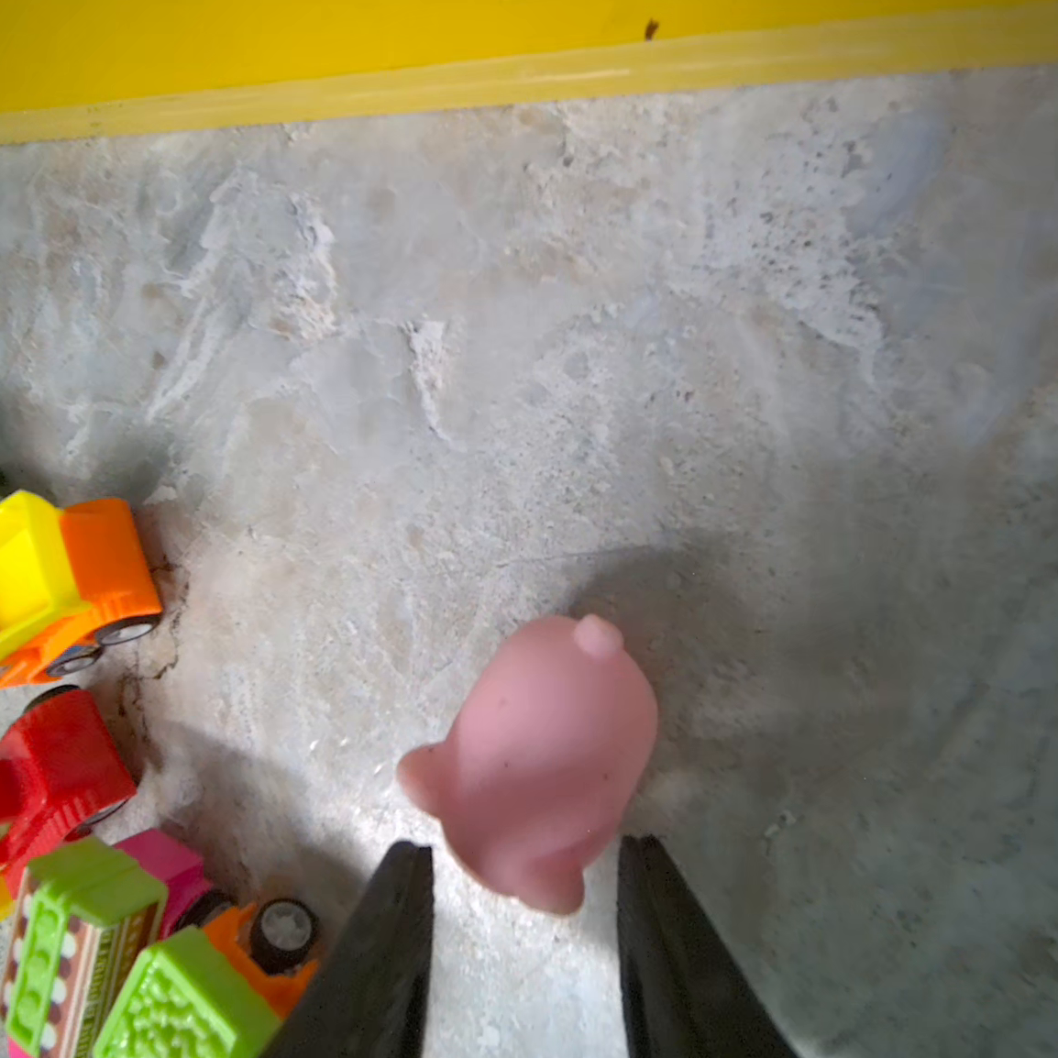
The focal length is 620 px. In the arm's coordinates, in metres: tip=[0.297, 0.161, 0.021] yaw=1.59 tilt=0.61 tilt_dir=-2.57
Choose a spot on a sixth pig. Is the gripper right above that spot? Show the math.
Sixth pig: pixel (545, 756)
Where the gripper would land: (514, 870)
Error right in the picture ≈ 0.006 m
Error up in the picture ≈ 0.018 m
Picture right, in the arm's axes = (cos(yaw), sin(yaw)) = (cos(1.59), sin(1.59)) = (-0.019, 1.000)
Picture up, in the arm's axes = (-sin(yaw), cos(yaw)) = (-1.000, -0.019)
Move = error right × picture right + error up × picture up = 0.006 × (-0.019, 1.000) + 0.018 × (-1.000, -0.019) = (-0.018, 0.006) m
Goal = tip + move = (0.297, 0.161) + (-0.018, 0.006) = (0.279, 0.167) m
Distance to move = √((-0.018)² + 0.006²) = 0.019 m
Lined up (within 0.02 m)? 0.019 < 0.02, so yes
